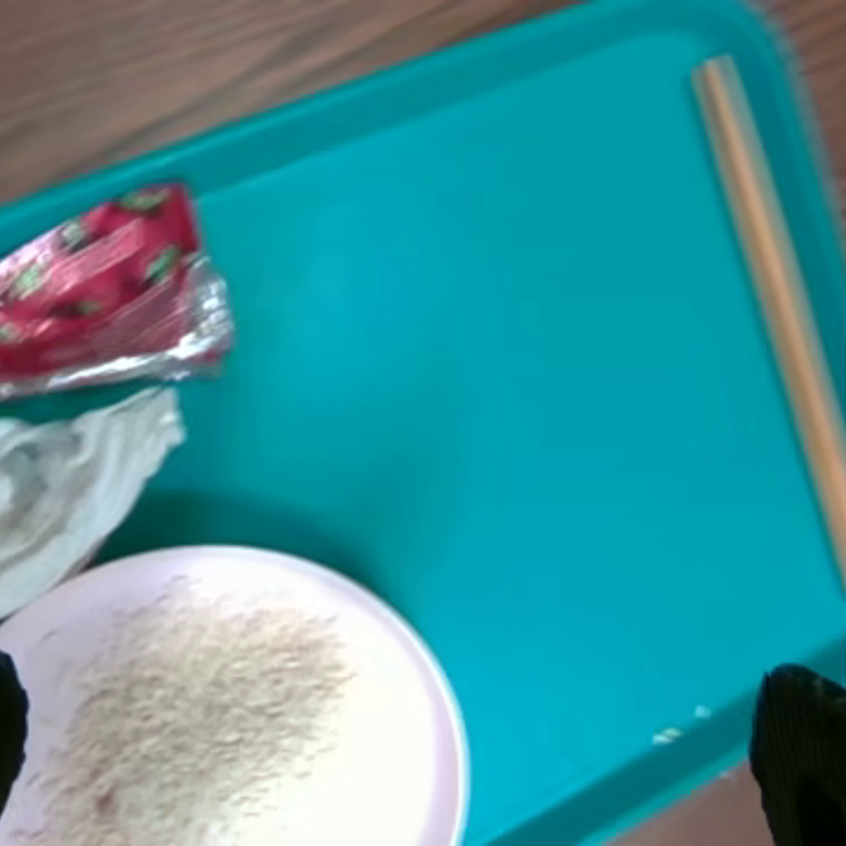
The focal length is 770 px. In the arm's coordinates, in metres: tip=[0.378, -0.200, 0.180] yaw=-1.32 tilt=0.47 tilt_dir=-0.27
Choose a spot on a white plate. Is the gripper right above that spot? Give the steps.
White plate: pixel (48, 635)
Where the gripper would land: (263, 489)
Error right in the image ≈ -0.070 m
Error up in the image ≈ -0.044 m
Image right, in the arm's axes = (cos(yaw), sin(yaw)) = (cos(-1.32), sin(-1.32)) = (0.248, -0.969)
Image up, in the arm's axes = (-sin(yaw), cos(yaw)) = (0.969, 0.248)
Move = error right × image right + error up × image up = -0.070 × (0.248, -0.969) + (-0.044) × (0.969, 0.248) = (-0.060, 0.057) m
Goal = tip + move = (0.378, -0.200) + (-0.060, 0.057) = (0.318, -0.143) m
Distance to move = √((-0.060)² + 0.057²) = 0.083 m
Lined up (within 0.02 m)? 0.083 ≥ 0.02, so no
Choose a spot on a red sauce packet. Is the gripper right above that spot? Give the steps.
Red sauce packet: pixel (95, 309)
Where the gripper would land: (263, 489)
Error right in the image ≈ -0.054 m
Error up in the image ≈ 0.061 m
Image right, in the arm's axes = (cos(yaw), sin(yaw)) = (cos(-1.32), sin(-1.32)) = (0.248, -0.969)
Image up, in the arm's axes = (-sin(yaw), cos(yaw)) = (0.969, 0.248)
Move = error right × image right + error up × image up = -0.054 × (0.248, -0.969) + 0.061 × (0.969, 0.248) = (0.046, 0.067) m
Goal = tip + move = (0.378, -0.200) + (0.046, 0.067) = (0.424, -0.133) m
Distance to move = √(0.046² + 0.067²) = 0.081 m
Lined up (within 0.02 m)? 0.081 ≥ 0.02, so no
